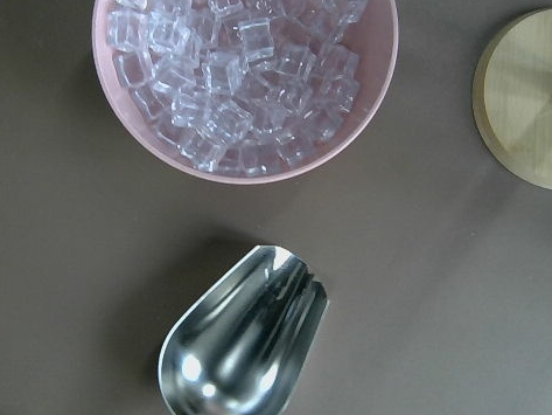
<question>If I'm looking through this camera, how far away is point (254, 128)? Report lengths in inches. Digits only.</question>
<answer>15.1</answer>
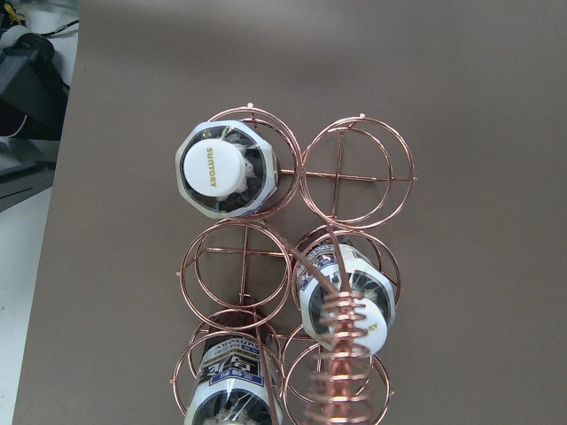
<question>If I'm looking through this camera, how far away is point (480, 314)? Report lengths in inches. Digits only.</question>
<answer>17.5</answer>
